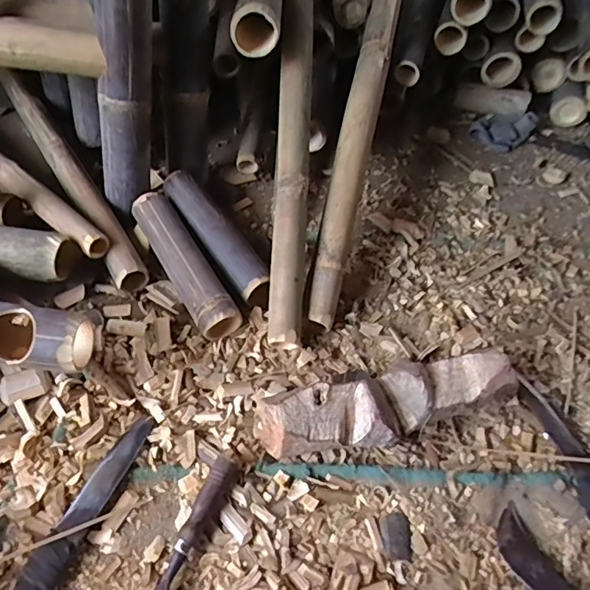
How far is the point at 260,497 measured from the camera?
576mm

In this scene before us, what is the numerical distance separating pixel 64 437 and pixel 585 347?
0.73 m

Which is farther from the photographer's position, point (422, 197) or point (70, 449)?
point (422, 197)

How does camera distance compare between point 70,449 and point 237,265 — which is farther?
point 237,265

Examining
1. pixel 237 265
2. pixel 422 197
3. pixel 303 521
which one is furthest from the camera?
pixel 422 197

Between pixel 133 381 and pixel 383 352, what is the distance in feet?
1.13

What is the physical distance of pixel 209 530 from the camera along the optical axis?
21.62 inches

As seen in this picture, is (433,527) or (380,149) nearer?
(433,527)

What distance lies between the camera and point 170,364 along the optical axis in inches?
26.09

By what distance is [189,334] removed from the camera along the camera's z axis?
2.287ft

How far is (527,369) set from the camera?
72.9 cm

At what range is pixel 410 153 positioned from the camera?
1.00 m

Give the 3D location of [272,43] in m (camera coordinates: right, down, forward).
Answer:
(-0.033, -0.354, 0.708)

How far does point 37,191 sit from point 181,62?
287 mm

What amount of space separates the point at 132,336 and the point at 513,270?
604 millimetres

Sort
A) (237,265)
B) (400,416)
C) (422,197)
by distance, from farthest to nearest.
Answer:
(422,197), (237,265), (400,416)

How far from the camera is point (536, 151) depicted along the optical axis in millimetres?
1053

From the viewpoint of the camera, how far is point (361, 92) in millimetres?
800

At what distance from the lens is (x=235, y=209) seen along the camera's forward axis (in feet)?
2.81

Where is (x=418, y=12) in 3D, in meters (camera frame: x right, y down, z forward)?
(0.234, -0.537, 0.966)

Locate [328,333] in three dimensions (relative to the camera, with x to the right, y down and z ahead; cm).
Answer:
(4.8, 5.6, 72.7)

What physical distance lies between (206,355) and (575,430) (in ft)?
1.65

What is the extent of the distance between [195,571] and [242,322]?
307 millimetres
